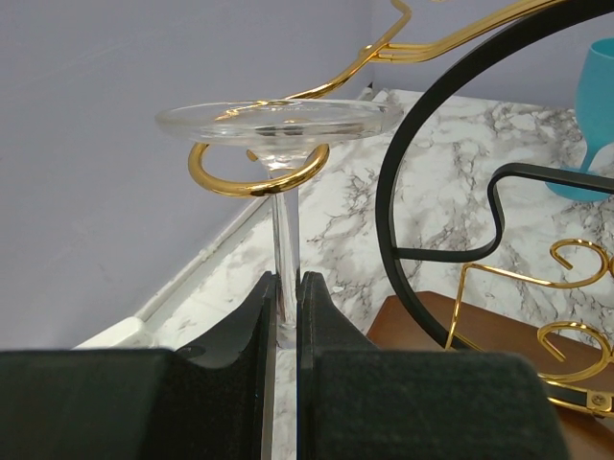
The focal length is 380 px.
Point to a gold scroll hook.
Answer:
(257, 180)

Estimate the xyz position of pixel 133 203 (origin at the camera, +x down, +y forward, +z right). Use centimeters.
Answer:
(-3.2, 37.4, -17.7)

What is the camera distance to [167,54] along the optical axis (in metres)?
0.361

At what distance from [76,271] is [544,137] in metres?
0.648

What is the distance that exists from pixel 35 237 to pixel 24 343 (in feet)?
0.310

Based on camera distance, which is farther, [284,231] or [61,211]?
[61,211]

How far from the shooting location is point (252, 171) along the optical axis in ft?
1.736

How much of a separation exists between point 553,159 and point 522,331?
32.1 centimetres

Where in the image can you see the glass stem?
(285,244)

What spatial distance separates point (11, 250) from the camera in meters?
0.289

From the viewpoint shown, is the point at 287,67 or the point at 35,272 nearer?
the point at 35,272

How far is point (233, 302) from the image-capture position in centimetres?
40.1

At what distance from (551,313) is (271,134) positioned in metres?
0.354

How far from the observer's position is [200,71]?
402mm

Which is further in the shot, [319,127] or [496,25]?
[496,25]

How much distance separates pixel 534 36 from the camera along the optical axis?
0.483ft

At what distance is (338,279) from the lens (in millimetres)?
409

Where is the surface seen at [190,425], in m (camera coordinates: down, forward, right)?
(0.021, 0.041, -0.013)

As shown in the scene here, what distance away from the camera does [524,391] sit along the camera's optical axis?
31mm

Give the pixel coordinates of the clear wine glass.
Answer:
(278, 120)
